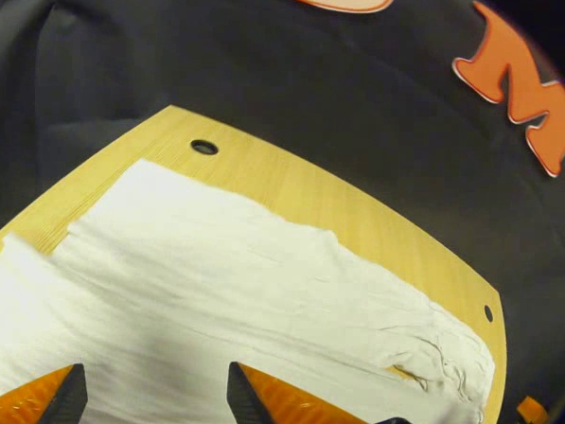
farther from camera (the point at (55, 105) vs the trousers near (214, 311)): The point at (55, 105).
the wooden table near (363, 216) camera depth: 65.9cm.
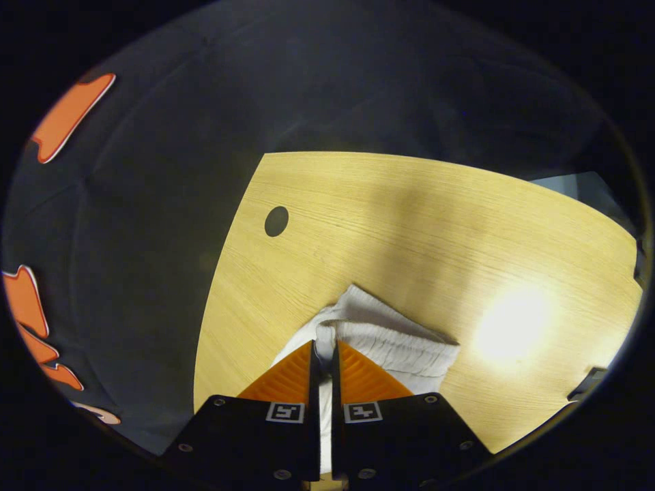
farther from camera (the point at (384, 175) vs the trousers near (391, 341)): The point at (384, 175).
the point at (275, 223) camera depth: 32.9cm.
